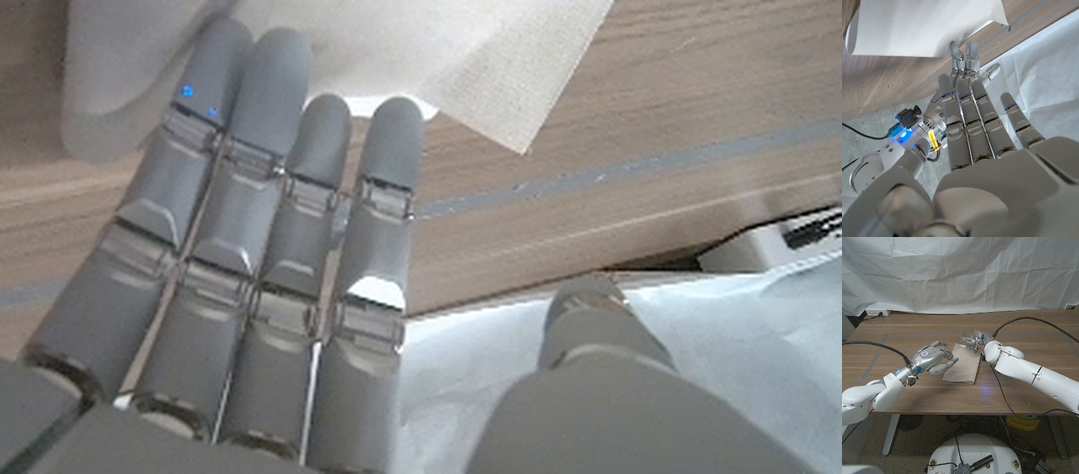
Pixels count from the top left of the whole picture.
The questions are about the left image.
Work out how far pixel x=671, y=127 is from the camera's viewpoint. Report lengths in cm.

approx. 34.4 cm

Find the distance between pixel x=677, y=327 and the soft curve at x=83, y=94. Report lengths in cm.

approx. 64.6 cm

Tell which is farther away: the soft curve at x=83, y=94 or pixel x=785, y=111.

pixel x=785, y=111

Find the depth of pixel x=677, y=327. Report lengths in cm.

approx. 67.3 cm

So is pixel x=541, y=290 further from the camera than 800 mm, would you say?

nope

